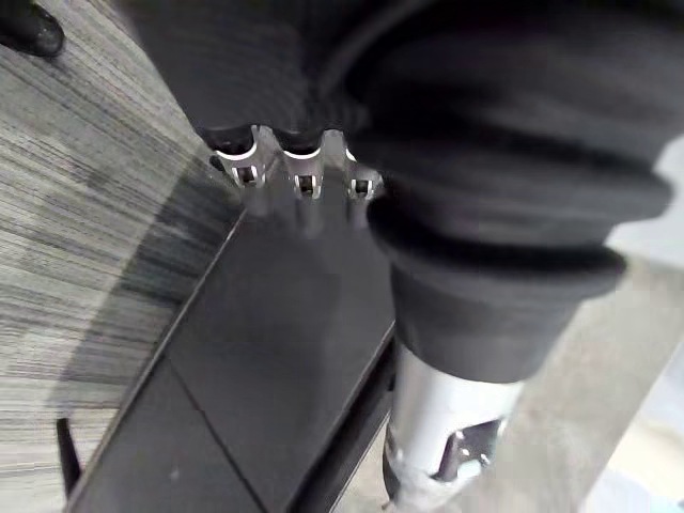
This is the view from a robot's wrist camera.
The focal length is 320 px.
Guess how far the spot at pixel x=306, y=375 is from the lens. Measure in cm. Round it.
36 cm

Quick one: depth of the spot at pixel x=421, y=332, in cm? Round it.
12 cm

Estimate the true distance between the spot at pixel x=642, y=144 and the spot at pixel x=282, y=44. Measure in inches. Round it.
3 in

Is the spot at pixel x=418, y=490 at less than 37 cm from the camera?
yes

